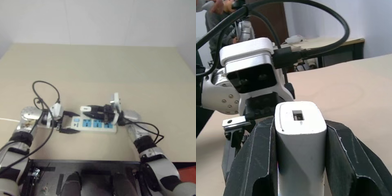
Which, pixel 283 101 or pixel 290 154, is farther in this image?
pixel 283 101

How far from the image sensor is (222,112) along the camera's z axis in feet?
0.899

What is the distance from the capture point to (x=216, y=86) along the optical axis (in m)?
0.251

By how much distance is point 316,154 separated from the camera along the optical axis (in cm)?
8.3

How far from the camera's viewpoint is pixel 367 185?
0.061m

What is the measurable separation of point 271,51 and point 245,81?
0.034m

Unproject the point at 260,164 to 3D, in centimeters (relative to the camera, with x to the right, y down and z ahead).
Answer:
(-1.1, 2.1, 6.0)

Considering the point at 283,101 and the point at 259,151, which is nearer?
the point at 259,151

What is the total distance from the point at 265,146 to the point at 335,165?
28 mm

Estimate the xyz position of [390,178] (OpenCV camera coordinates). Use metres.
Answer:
(0.030, 0.026, 0.062)

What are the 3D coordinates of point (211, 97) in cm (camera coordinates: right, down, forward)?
(-11.1, -0.1, 25.4)

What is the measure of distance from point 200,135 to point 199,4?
785mm

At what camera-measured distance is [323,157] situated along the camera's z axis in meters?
0.086

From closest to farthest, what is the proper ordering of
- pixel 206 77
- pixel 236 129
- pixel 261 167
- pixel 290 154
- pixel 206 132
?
1. pixel 261 167
2. pixel 290 154
3. pixel 236 129
4. pixel 206 77
5. pixel 206 132

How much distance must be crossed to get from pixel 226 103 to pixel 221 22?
12.6 centimetres

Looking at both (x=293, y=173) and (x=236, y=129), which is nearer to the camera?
(x=293, y=173)

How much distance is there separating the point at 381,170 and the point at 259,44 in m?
0.129

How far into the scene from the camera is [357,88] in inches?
18.15

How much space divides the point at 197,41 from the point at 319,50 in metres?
0.106

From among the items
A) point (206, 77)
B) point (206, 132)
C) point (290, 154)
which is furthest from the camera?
point (206, 132)

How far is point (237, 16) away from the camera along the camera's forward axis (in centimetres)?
17.5

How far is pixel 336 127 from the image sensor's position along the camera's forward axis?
0.270 feet

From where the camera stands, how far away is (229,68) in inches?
5.99
